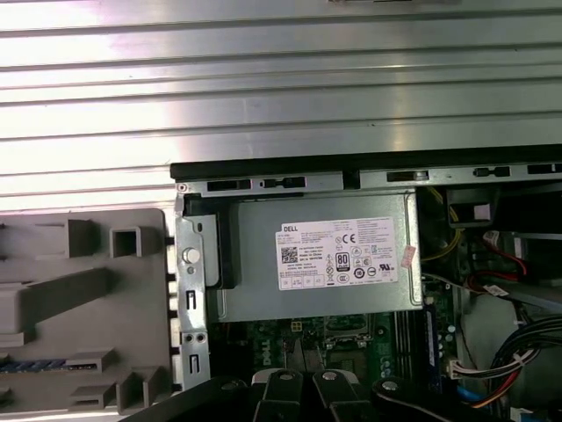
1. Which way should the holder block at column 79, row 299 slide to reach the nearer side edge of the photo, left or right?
left
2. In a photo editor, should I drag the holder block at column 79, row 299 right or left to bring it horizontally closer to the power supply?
right
